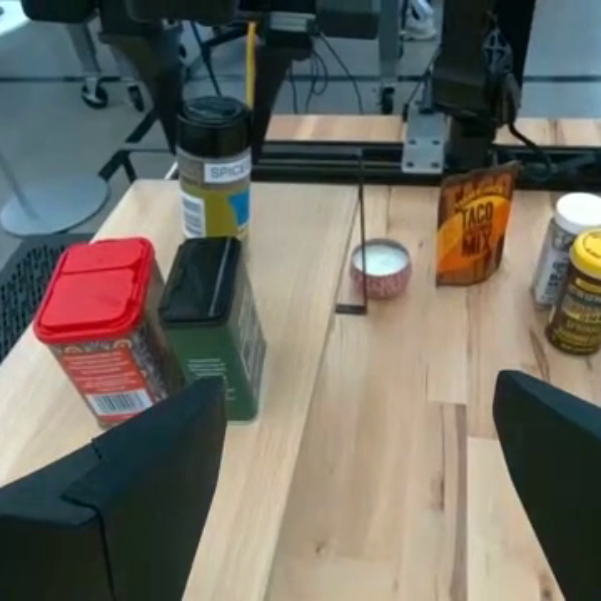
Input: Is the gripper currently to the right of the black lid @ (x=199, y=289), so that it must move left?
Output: Yep.
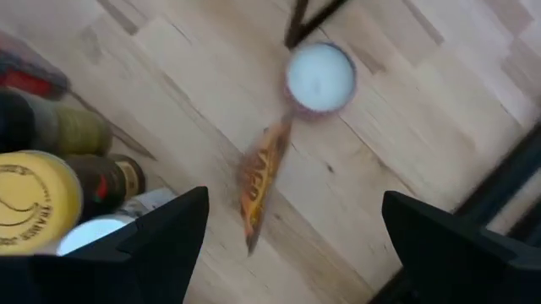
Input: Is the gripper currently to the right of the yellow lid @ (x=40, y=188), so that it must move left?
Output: Yep.
